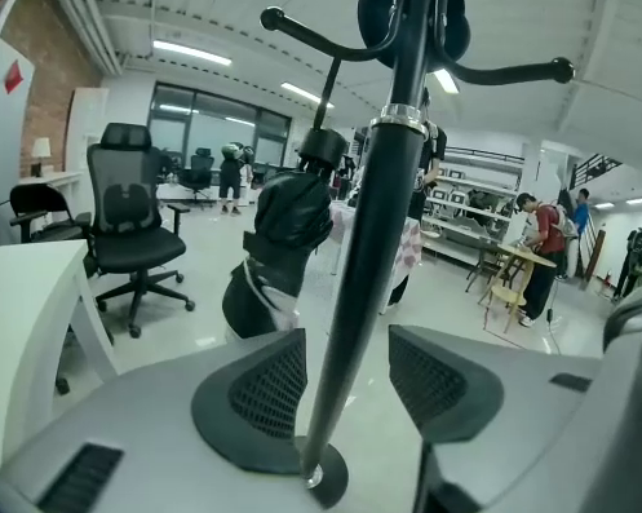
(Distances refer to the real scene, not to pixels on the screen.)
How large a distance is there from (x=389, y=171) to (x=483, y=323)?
2.146 meters

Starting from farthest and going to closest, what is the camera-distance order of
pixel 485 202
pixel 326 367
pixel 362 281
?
1. pixel 485 202
2. pixel 326 367
3. pixel 362 281

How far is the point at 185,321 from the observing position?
1.077 metres

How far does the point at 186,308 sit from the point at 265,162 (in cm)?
453.3

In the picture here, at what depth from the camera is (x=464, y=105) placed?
2.285 metres

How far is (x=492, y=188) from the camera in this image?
7.743 ft

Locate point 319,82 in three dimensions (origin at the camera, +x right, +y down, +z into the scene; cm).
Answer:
(-11.1, -336.3, 293.7)

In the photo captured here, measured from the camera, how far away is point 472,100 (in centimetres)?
204.1

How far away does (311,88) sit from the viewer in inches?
125.47

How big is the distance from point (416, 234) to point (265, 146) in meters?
4.760

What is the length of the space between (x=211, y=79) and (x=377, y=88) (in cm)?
353.3

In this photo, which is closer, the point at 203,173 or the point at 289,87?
the point at 289,87

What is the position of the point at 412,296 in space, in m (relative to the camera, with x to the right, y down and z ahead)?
(0.934, 0.431, 1.876)

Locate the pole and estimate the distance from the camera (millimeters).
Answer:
(375, 226), 164 millimeters

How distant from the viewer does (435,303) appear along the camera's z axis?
1806mm

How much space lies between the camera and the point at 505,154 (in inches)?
95.82

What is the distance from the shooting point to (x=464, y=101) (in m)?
2.172

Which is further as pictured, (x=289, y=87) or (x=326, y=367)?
(x=289, y=87)

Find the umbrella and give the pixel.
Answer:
[283,234]
